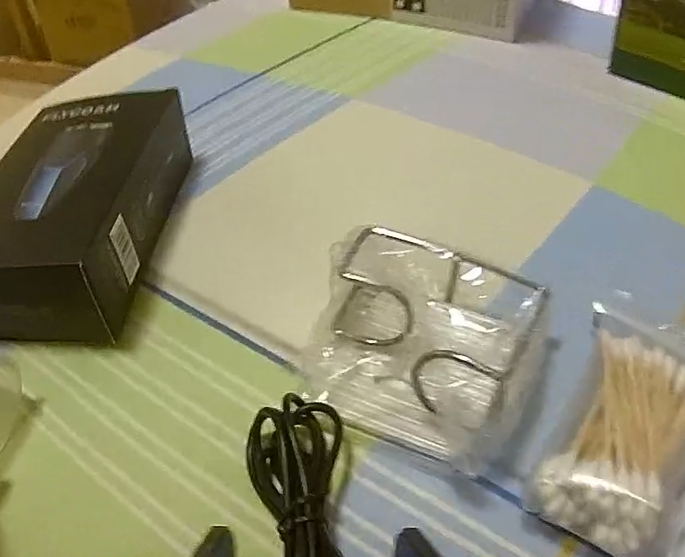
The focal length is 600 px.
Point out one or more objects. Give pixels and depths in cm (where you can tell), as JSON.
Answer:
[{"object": "table", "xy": [479, 157], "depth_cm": 30.7}, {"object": "coiled cable", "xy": [315, 550]}]

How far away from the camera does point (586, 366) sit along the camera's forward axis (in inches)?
8.28

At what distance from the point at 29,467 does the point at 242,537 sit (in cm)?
8.3

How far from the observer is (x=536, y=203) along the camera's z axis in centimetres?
27.9

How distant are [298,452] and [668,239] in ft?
0.658

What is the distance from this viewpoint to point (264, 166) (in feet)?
1.008

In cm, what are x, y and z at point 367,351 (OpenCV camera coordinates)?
(0.9, 2.5, 21.1)

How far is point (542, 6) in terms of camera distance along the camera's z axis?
18.82 inches

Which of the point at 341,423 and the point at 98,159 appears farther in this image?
the point at 98,159

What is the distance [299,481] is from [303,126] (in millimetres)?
218

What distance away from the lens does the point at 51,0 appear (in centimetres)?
102.9

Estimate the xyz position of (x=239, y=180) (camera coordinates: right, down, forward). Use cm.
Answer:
(-5.0, -4.9, 30.0)

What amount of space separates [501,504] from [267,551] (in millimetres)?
73

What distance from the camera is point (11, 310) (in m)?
0.216

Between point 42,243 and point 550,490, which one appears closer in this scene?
point 550,490

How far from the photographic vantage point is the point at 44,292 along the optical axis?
20.8 cm

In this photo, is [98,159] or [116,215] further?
[98,159]

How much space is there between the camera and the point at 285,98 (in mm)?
358
